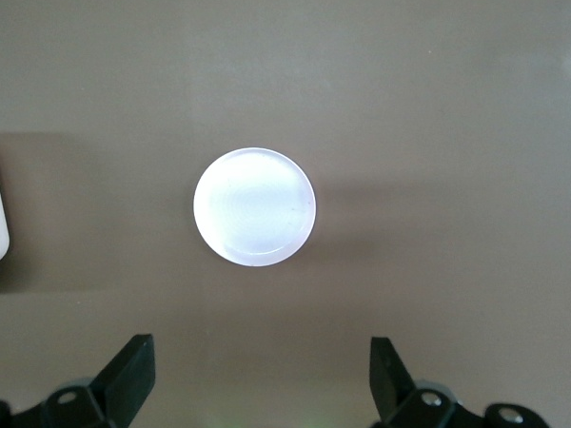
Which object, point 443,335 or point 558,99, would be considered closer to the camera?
point 558,99

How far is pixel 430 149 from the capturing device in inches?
21.81

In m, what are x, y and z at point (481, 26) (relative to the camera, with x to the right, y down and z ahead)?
(0.278, -0.267, 0.513)

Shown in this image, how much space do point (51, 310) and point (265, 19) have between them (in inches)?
22.92

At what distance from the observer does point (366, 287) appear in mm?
608

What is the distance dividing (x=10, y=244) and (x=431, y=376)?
744mm

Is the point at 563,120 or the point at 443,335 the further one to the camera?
the point at 443,335

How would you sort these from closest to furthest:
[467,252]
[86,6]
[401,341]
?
[86,6], [467,252], [401,341]

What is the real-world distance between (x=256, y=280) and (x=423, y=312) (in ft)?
0.944

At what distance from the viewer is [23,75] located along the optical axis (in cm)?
53.5

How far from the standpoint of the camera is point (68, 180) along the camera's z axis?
1.874 ft

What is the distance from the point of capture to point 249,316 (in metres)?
0.622

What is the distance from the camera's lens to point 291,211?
576 mm

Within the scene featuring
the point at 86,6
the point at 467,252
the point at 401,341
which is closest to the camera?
the point at 86,6

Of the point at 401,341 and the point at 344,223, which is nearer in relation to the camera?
the point at 344,223

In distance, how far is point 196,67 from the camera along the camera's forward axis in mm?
530

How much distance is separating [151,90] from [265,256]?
0.301 meters

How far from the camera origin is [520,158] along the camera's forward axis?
556 millimetres

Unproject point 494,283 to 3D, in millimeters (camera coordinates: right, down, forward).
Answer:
(348, 117, 604)

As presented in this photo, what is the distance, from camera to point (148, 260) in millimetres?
601

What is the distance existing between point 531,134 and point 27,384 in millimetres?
941

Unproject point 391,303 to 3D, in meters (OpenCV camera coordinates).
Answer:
(0.178, 0.151, 0.614)

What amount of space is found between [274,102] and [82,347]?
53.0 cm
